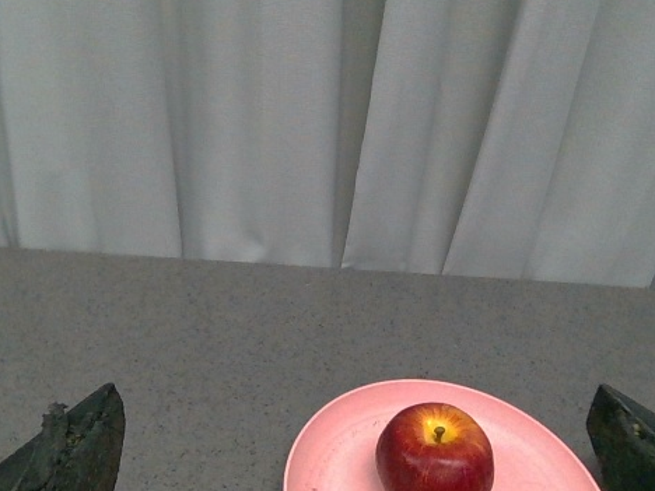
1. How far off is the apple seen at (434, 452) from the hand's fingertips?
That's about 0.279 m.
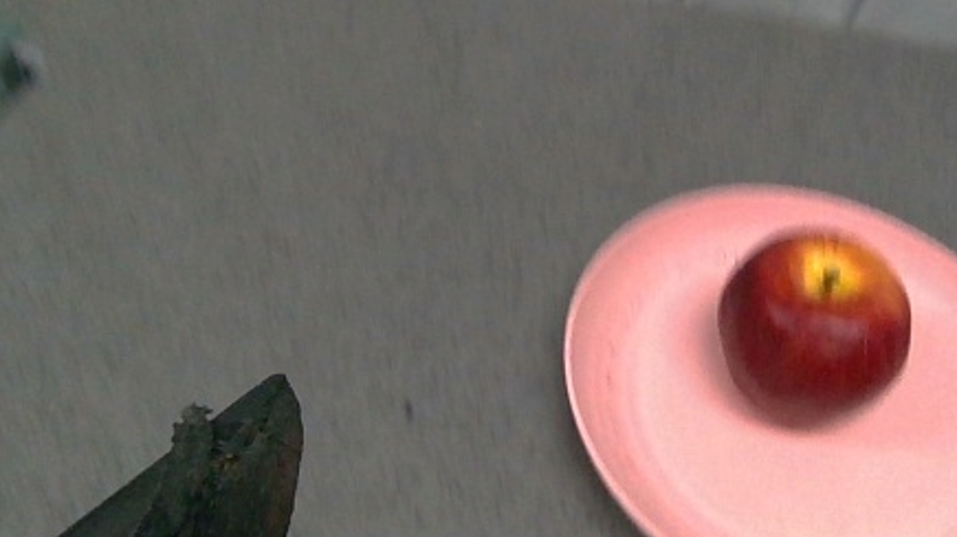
2. How far off is the plate seen at (892, 524) from the hand's fingertips?
That's about 0.302 m.
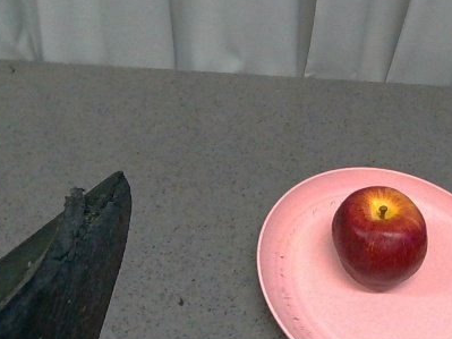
3. How far off is the apple seen at (377, 227) from the hand's fingertips?
That's about 0.278 m.
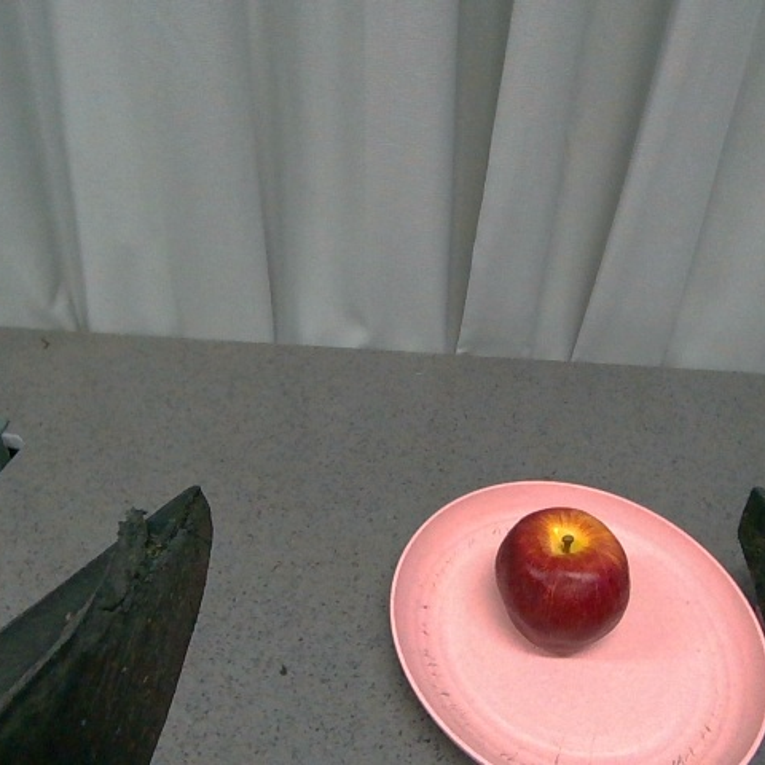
4. How far off is the apple seen at (561, 564) from the hand's fingertips?
That's about 0.277 m.
